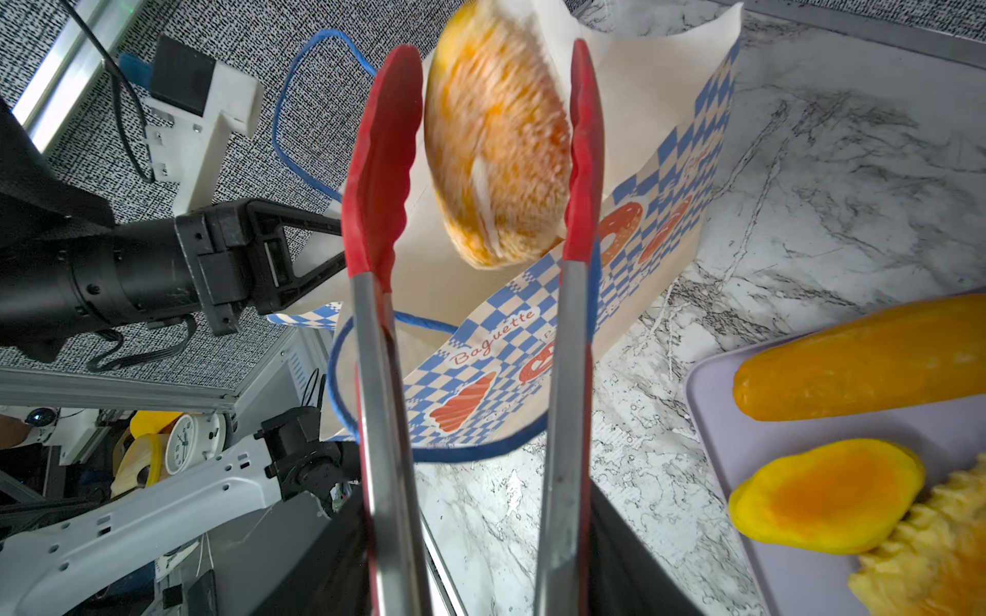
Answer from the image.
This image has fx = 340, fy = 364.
If this photo were cut into a left photo and a right photo, which one, right or left, would the tray at pixel [799, 578] mostly be missing from?
Answer: left
Suppose the robot wants the tray at pixel [799, 578] to leave its view as fast as possible. Should it rotate the camera left or right?
Answer: left
If I flick the long orange toy loaf at pixel [868, 375] sideways toward whichever left-or-right border of the image is farthest, does it go left or right?
Answer: left
